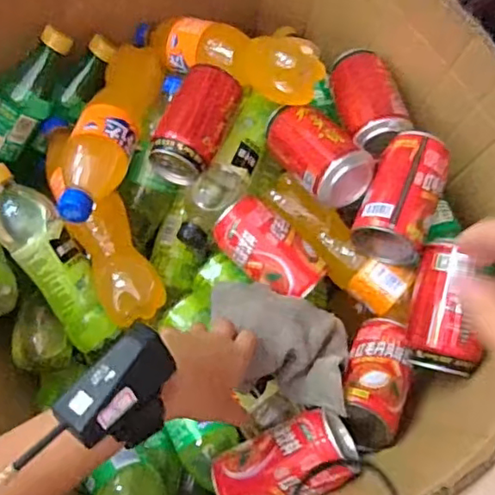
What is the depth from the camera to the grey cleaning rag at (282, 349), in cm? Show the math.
Edges: (214, 287), (345, 415)
Physical size parallel to the image plane ≈ 16.8 cm
Size in pixels = √((345 - 214)² + (415 - 287)²) = 183 px
Focal length ≈ 580 px
Depth = focal length · physical size / size in pixels = 580 · 16.8 / 183 = 53.2 cm
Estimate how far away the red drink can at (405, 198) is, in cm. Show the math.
Edges: (427, 133), (376, 259)
Physical size parallel to the image plane ≈ 12.9 cm
Size in pixels = √((427 - 376)² + (259 - 133)²) = 136 px
Depth = focal length · physical size / size in pixels = 580 · 12.9 / 136 = 55.0 cm
